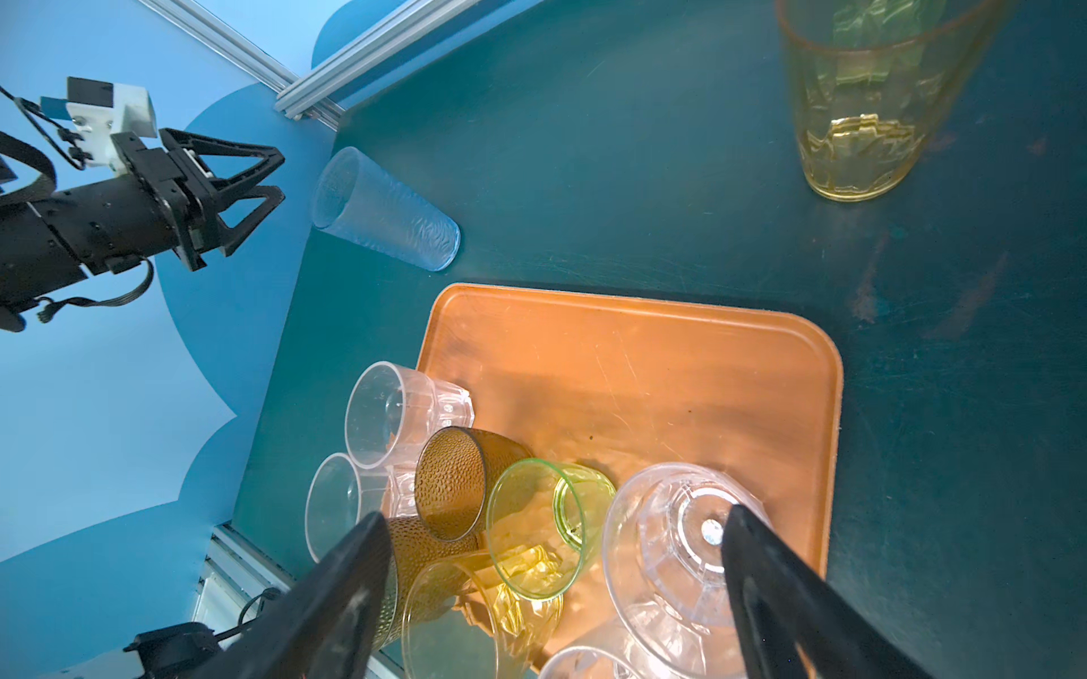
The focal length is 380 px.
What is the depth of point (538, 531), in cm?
30.2
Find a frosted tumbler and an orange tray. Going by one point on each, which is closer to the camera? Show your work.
Frosted tumbler: at (368, 208), depth ≈ 36.2 cm
Orange tray: at (620, 383), depth ≈ 30.9 cm
Depths: 30.9 < 36.2
Closer to the camera: orange tray
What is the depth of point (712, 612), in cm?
23.4
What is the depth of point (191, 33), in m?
0.59
